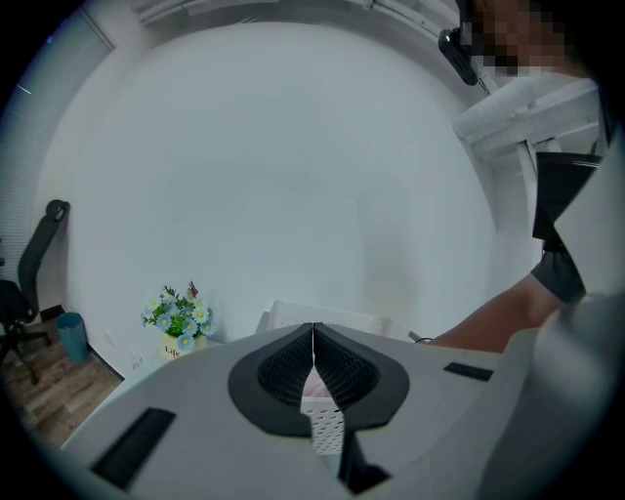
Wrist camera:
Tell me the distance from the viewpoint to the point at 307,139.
39.4 centimeters
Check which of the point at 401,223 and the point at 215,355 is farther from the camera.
the point at 401,223
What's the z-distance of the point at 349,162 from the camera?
41.4 centimeters
